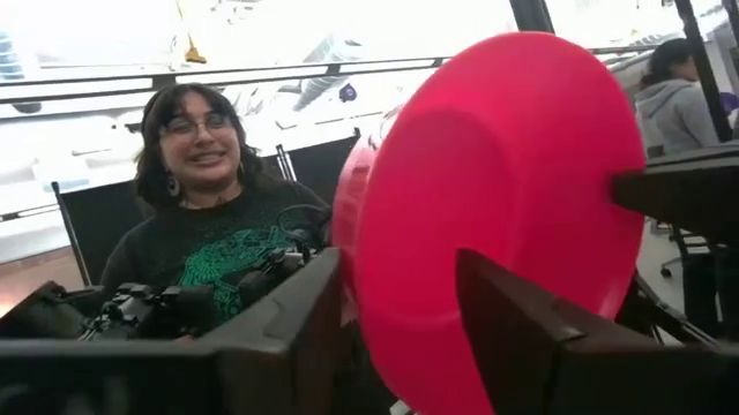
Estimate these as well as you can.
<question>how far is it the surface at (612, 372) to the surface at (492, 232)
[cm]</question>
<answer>Straight line: 10.7 centimetres.</answer>
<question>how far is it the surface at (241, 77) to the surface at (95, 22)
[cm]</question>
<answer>Straight line: 101.1 centimetres.</answer>
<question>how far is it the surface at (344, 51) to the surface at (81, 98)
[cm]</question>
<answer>Straight line: 211.0 centimetres.</answer>
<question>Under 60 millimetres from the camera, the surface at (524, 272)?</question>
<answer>no</answer>
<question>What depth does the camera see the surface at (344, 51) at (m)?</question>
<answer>3.396 metres, roughly.</answer>
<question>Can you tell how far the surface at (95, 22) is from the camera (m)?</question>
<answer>Looks like 2.547 metres.</answer>
